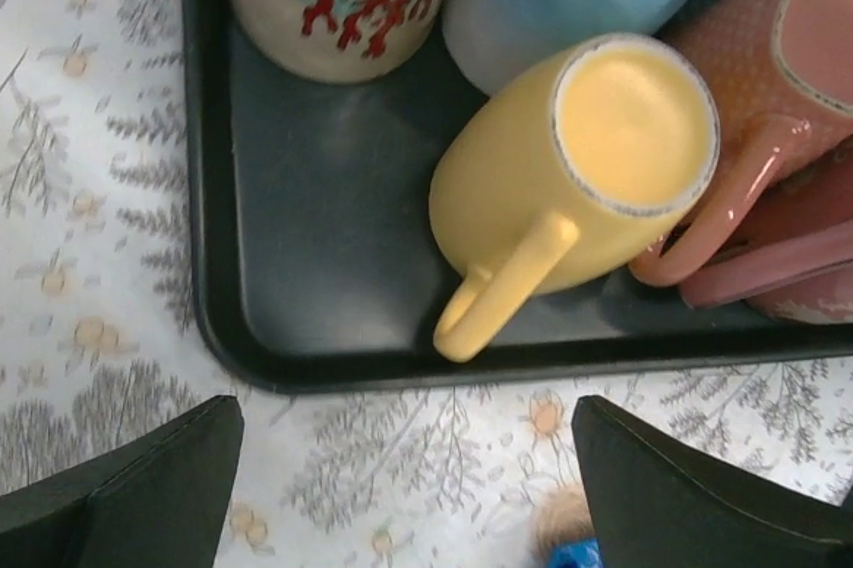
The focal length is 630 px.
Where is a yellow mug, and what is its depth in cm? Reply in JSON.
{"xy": [574, 170], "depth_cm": 17.9}
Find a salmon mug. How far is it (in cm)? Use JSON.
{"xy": [793, 49], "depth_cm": 19.7}
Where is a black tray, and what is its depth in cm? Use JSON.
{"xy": [324, 278], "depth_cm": 26.5}
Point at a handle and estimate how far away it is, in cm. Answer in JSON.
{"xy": [487, 300], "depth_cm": 21.4}
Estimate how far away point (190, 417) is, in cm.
12.4
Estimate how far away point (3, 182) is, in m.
0.244
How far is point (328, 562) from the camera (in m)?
0.260
